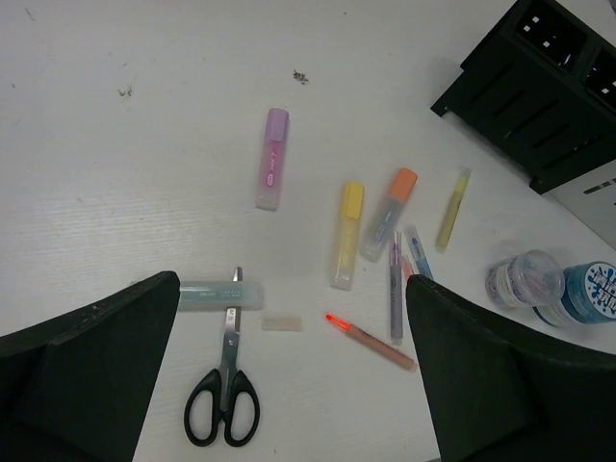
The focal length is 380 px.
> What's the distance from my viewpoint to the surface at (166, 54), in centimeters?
Depth: 42.0 centimeters.
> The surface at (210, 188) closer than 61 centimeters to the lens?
Yes
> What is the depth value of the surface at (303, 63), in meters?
The surface at (303, 63) sits about 0.462 meters away.
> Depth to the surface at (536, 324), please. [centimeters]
About 43.4 centimeters from the camera.
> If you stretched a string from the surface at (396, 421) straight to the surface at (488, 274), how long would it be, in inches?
Roughly 7.8 inches.
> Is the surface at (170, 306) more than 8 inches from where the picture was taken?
No
